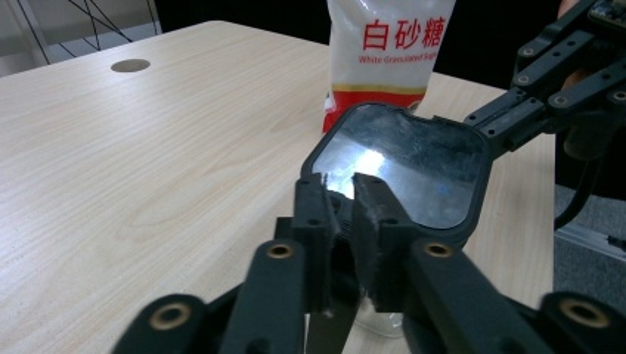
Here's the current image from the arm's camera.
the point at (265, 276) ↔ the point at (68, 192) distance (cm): 25.4
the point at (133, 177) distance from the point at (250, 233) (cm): 11.6
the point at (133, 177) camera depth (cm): 26.1
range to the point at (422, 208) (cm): 11.8
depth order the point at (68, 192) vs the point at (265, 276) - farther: point at (68, 192)
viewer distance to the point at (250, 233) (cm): 22.5
